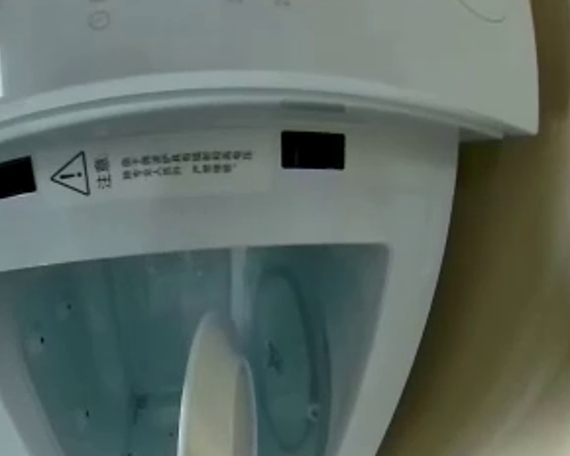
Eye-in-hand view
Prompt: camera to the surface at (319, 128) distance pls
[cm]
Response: 11.1

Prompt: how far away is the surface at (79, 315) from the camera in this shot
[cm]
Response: 25.2

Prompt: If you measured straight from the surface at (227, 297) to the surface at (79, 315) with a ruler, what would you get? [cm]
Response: 19.8

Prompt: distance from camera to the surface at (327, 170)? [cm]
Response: 11.5

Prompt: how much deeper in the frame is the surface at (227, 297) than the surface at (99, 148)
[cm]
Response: 30.9

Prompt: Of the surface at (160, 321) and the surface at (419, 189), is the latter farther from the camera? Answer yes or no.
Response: no

